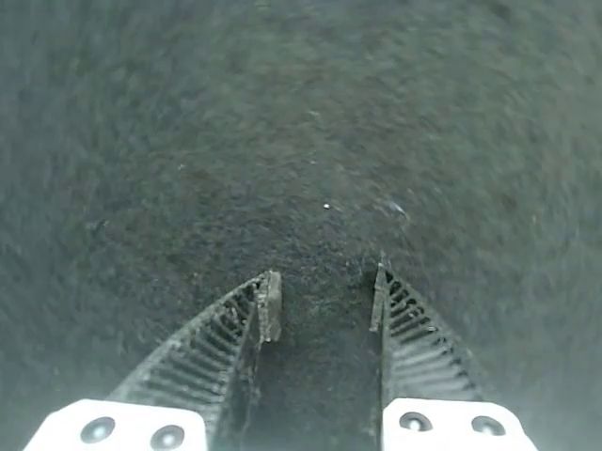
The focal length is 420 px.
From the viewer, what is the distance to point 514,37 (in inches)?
5.16

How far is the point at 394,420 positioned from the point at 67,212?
116mm

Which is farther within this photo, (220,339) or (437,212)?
(437,212)

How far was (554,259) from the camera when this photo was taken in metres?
0.134

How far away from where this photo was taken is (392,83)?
5.21 inches

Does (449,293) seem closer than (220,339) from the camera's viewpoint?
No

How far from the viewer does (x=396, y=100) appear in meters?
0.133

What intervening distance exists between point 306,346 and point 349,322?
15 millimetres

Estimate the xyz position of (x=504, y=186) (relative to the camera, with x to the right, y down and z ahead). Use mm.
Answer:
(61, -12, 133)

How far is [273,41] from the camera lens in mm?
132

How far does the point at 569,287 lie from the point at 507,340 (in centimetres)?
2.6

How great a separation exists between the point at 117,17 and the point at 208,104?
3.8 cm

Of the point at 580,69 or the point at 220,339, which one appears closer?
the point at 220,339

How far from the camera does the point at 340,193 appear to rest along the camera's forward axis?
134mm

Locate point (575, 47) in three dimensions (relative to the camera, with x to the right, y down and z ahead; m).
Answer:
(0.082, -0.055, 0.131)

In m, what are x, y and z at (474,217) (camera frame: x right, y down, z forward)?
(0.051, -0.003, 0.134)

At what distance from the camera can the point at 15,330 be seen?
5.38 inches

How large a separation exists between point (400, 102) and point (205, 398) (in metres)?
0.100

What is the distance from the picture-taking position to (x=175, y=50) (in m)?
0.132

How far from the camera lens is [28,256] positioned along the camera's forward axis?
135 mm
